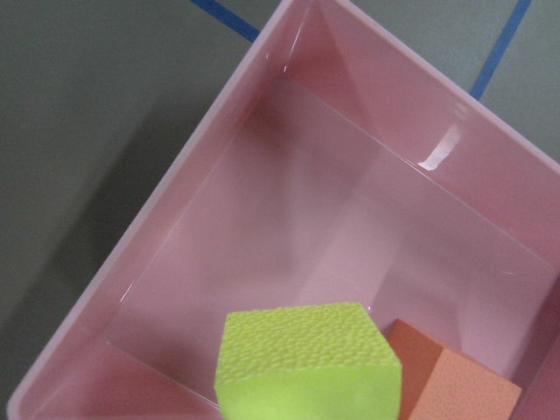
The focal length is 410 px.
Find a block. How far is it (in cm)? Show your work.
Position in the image: (319, 362)
Endpoints: (219, 361), (398, 361)
Size in the image = 398 − 219 = 179 px
Physical size ≈ 5.3 cm
Depth = focal length × physical size / size in the image = 410 × 5.3 / 179 = 12.1 cm
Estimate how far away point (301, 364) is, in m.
0.116
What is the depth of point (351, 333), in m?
0.132
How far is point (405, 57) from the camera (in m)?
0.197
